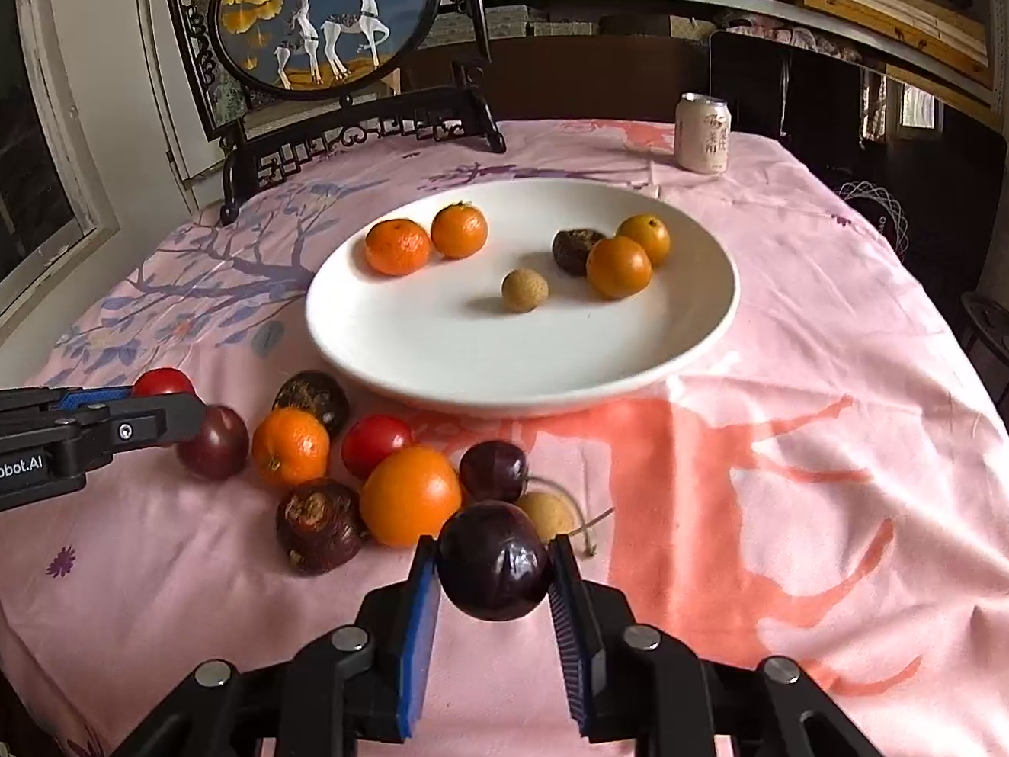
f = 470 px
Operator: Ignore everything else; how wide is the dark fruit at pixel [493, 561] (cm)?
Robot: About 2.7 cm.
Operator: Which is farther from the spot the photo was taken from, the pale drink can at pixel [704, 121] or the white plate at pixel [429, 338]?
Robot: The pale drink can, I'd say.
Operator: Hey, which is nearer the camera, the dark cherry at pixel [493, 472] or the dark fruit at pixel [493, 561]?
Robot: the dark fruit
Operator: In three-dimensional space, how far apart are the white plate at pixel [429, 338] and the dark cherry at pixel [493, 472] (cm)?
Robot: Around 11.6 cm.
